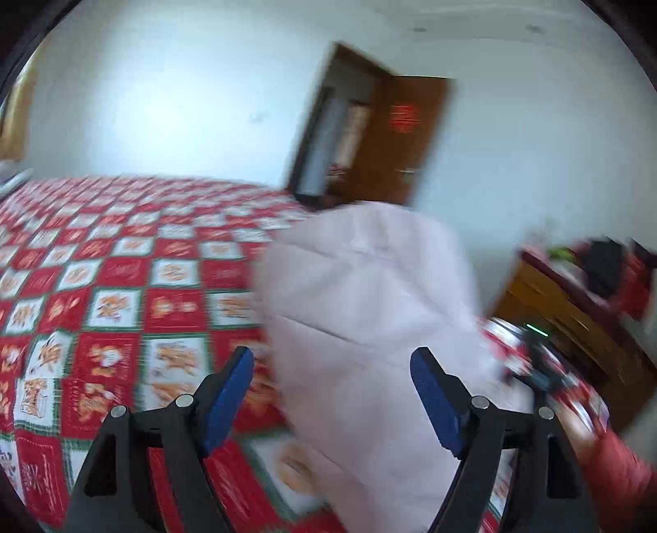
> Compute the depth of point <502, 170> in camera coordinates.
144.1 centimeters
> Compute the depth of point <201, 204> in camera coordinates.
71.6 centimeters
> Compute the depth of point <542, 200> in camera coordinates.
120.5 centimeters
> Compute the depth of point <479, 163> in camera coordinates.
159.6 centimeters
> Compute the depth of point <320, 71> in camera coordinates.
167.6 centimeters
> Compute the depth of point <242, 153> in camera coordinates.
182.7 centimeters
